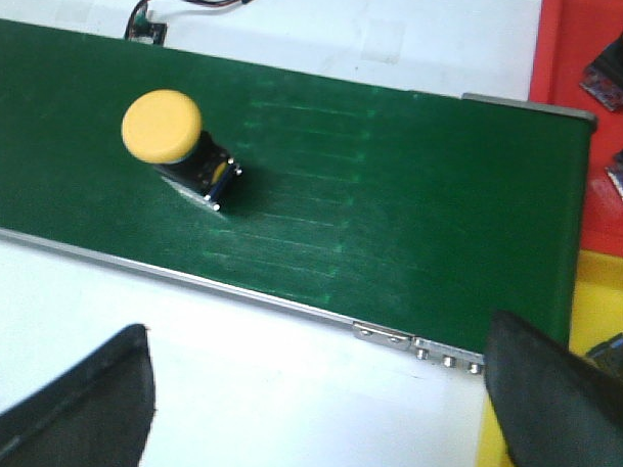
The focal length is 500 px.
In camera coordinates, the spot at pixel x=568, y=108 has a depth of 11.7 in.
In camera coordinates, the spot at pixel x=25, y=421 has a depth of 3.0 in.
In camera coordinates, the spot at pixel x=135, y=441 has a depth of 4.1 in.
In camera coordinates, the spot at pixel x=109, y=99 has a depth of 13.1 in.
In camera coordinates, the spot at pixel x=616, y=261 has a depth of 12.2 in.
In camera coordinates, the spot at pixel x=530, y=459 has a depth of 3.8 in.
